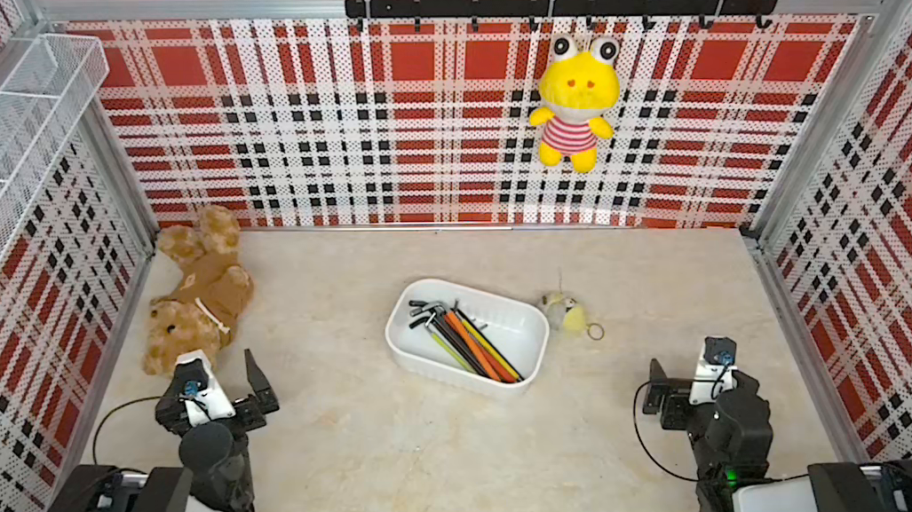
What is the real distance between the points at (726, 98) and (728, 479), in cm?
64.4
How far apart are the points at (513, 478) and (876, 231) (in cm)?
65.8
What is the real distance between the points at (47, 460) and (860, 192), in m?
1.299
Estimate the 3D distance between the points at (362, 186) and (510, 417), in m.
0.521
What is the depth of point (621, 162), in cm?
118.7
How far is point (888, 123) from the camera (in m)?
0.948
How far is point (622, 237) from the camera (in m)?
1.276
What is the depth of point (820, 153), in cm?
108.9
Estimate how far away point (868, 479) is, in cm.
53.6
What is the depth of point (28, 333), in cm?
92.4
